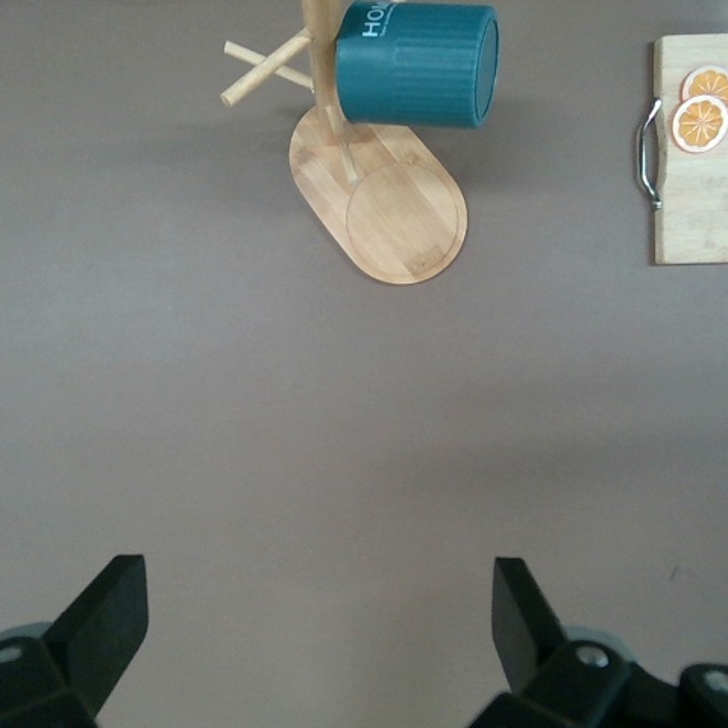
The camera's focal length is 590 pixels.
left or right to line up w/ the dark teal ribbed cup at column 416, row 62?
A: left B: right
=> B
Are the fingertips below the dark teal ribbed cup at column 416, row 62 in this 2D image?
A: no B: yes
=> B
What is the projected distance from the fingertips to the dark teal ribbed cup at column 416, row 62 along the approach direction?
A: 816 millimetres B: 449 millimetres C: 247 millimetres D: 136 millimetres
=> C
